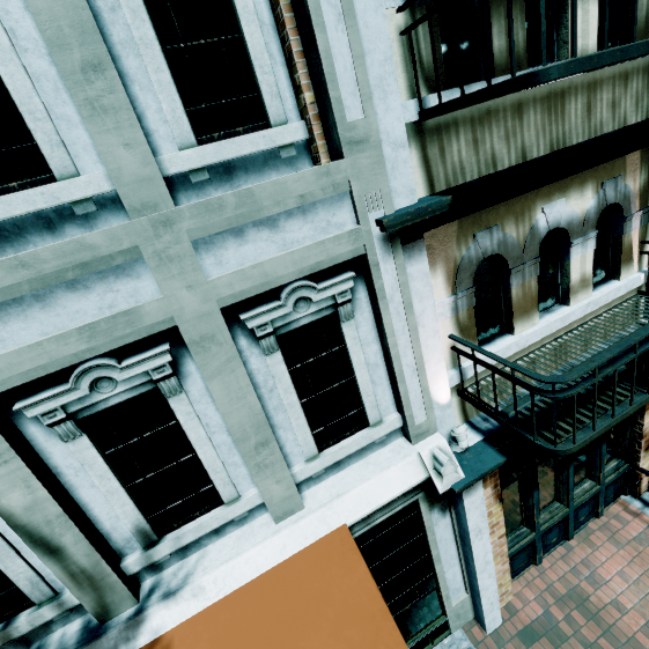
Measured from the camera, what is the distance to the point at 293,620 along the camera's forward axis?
10.6 feet

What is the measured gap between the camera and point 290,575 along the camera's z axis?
346 centimetres

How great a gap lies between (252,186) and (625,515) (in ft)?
26.3

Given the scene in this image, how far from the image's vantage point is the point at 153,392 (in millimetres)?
3074

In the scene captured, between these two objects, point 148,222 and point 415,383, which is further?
point 415,383

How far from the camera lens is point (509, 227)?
3.96 metres

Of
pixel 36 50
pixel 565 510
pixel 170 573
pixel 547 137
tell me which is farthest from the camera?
pixel 565 510

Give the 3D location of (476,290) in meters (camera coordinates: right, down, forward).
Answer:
(1.79, -0.40, 4.27)

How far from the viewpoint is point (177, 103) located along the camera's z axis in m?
2.78

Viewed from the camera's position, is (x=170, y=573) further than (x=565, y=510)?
No

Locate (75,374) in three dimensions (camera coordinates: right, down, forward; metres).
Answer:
(-1.73, 0.35, 2.69)

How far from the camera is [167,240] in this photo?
260 cm

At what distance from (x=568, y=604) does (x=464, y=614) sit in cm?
157

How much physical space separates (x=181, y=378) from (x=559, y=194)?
442 cm

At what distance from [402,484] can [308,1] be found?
4.19m

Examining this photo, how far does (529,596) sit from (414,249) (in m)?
5.90

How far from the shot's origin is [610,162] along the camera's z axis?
4225 millimetres

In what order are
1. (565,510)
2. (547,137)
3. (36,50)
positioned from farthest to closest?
1. (565,510)
2. (547,137)
3. (36,50)

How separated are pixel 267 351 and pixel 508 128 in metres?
3.21

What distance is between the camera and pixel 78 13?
2.33 meters

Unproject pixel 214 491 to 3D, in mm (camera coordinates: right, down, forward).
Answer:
(-1023, 1560, 3549)

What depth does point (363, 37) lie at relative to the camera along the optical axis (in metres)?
2.73
